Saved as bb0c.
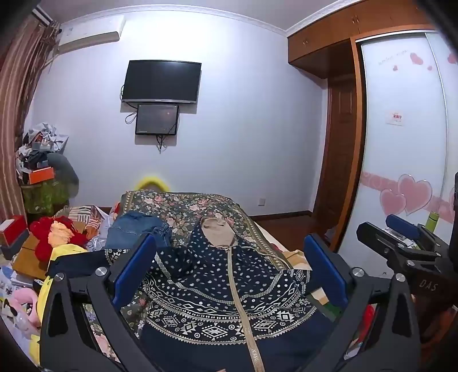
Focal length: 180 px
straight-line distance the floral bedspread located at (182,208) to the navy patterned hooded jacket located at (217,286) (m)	0.551
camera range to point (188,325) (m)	0.254
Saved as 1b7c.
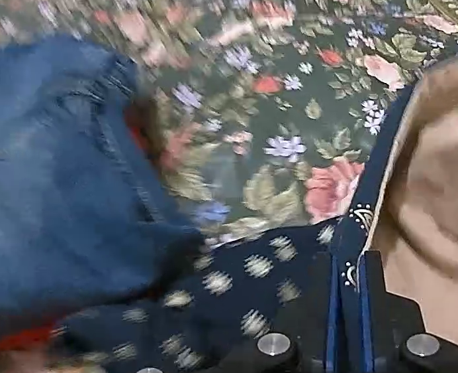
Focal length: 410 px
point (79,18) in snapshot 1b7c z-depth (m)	0.467
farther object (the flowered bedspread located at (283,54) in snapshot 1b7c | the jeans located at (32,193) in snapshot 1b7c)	flowered bedspread
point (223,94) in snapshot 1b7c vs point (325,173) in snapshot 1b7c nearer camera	point (325,173) in snapshot 1b7c
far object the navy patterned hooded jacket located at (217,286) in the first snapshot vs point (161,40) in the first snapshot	point (161,40) in the first snapshot
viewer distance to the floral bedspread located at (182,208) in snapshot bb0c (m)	0.907
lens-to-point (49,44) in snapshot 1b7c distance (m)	0.307
